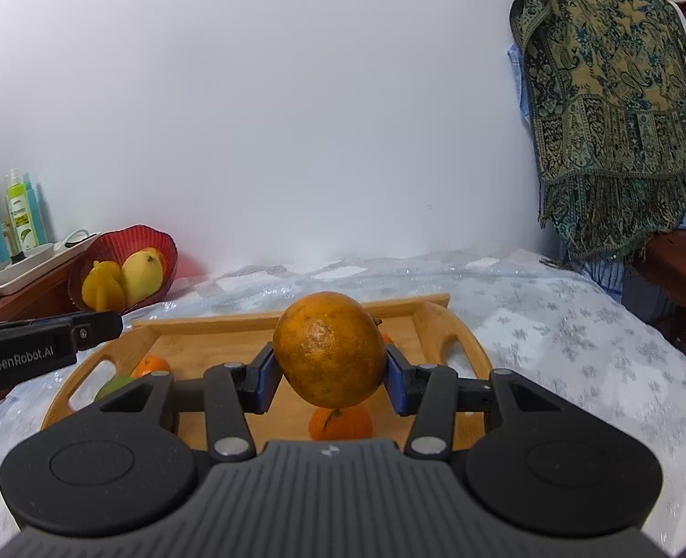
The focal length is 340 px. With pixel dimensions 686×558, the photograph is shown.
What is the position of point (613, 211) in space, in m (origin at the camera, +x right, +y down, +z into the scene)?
(0.502, -0.120, 0.464)

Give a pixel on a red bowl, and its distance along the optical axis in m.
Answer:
[122,245], 0.570 m

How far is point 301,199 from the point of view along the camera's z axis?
2.010ft

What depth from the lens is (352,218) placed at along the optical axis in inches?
24.71

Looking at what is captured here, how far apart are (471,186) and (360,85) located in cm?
28.3

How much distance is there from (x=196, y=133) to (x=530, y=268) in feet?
2.076

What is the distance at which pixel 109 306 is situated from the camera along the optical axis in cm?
43.6

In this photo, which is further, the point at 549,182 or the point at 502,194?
the point at 502,194

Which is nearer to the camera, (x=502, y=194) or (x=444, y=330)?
(x=444, y=330)

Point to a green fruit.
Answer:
[113, 385]

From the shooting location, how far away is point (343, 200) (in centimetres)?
61.4

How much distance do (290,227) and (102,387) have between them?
0.454 meters

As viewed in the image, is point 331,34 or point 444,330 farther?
point 331,34

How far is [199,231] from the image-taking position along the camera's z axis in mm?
634

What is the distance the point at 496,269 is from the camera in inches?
18.52

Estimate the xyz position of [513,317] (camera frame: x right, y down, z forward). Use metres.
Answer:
(0.188, 0.043, 0.338)

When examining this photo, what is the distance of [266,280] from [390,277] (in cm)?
21.1

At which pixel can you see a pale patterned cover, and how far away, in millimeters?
(561, 333), 292 millimeters

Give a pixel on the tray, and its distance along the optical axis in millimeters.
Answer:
(209, 327), 363 millimeters

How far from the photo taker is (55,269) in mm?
446

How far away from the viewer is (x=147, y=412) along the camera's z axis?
0.210ft
